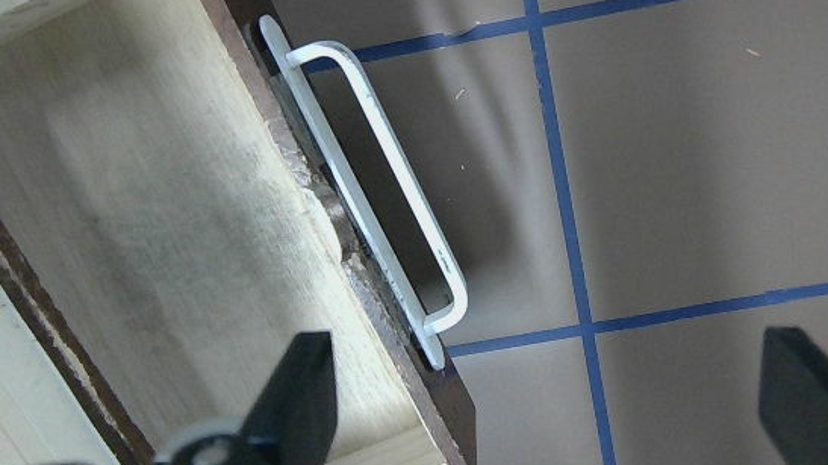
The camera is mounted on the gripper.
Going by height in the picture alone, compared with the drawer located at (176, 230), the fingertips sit lower.
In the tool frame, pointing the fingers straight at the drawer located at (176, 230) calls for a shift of 0.196 meters left and 0.045 meters down.
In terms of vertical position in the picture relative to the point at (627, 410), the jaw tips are further up.
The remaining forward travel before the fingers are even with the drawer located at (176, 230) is 0.228 meters.
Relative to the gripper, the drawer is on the left.
